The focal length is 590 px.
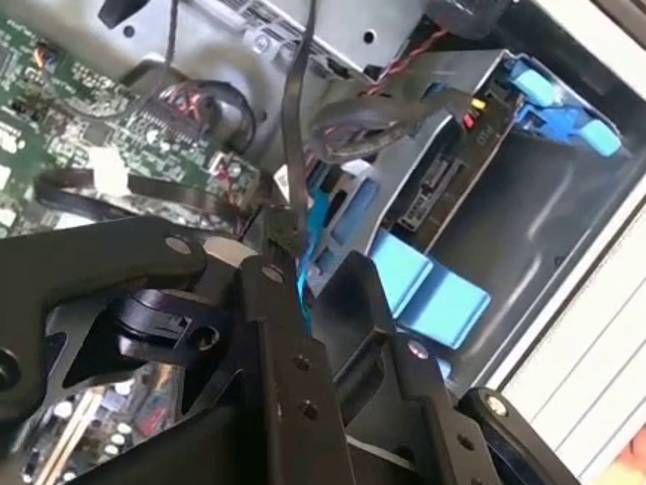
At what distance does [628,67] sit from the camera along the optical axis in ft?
0.655

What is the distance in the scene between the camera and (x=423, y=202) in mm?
216

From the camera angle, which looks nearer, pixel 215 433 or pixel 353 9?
pixel 215 433

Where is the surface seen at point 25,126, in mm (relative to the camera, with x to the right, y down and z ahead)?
(-153, -59, 296)

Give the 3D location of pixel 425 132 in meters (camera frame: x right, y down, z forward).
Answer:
(0.038, -0.040, 0.222)

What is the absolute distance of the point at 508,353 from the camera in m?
0.226

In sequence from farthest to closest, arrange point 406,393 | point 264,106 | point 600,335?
point 600,335, point 264,106, point 406,393

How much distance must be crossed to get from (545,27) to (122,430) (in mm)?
308

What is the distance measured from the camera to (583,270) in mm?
222

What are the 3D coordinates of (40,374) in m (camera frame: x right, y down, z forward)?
(-0.034, 0.016, 0.067)

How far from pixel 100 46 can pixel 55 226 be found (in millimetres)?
97

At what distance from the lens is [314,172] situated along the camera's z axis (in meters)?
0.278

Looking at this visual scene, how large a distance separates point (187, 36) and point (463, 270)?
0.187 metres

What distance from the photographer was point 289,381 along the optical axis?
0.085 m

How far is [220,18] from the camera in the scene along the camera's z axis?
31.5cm

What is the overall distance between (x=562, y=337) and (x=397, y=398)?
0.381m

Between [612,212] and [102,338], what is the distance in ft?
0.627

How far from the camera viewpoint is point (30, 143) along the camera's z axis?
29.9 centimetres

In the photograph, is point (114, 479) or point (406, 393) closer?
point (114, 479)

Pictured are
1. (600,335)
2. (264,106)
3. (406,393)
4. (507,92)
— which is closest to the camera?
(406,393)

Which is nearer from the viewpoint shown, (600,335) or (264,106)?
(264,106)

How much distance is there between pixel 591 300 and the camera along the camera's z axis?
0.440m

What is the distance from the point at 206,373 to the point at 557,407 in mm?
425
